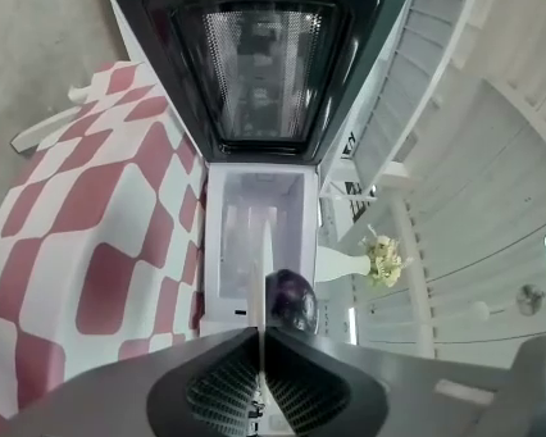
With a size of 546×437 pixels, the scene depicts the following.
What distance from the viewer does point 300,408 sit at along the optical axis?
2.59 inches

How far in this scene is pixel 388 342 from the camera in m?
2.423

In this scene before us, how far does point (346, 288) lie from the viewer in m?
4.087

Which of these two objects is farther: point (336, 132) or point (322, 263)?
point (322, 263)

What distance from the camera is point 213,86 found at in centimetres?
22.4

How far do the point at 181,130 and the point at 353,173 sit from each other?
214.2 centimetres

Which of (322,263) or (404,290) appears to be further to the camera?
(404,290)

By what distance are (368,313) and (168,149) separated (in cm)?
403.0

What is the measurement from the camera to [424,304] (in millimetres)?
1866

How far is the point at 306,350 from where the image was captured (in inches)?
2.95

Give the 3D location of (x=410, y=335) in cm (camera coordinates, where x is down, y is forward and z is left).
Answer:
(152.5, 203.1, -187.6)

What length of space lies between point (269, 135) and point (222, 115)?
0.088 meters

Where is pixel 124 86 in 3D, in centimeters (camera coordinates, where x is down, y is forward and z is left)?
(-29.1, 30.9, 31.0)

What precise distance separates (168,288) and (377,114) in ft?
6.616

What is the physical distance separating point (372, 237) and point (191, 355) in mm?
620

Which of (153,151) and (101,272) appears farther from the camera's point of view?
(153,151)

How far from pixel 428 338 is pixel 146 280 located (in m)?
2.771

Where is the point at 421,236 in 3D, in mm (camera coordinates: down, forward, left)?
(206, 2227, -1966)

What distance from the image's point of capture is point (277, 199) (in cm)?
66.6

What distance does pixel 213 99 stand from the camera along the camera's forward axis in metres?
0.246

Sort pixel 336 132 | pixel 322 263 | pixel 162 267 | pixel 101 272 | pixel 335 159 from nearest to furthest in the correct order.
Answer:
pixel 101 272
pixel 162 267
pixel 336 132
pixel 322 263
pixel 335 159

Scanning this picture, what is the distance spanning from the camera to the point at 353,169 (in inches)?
82.25

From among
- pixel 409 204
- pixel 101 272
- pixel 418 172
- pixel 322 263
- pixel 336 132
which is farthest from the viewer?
pixel 409 204
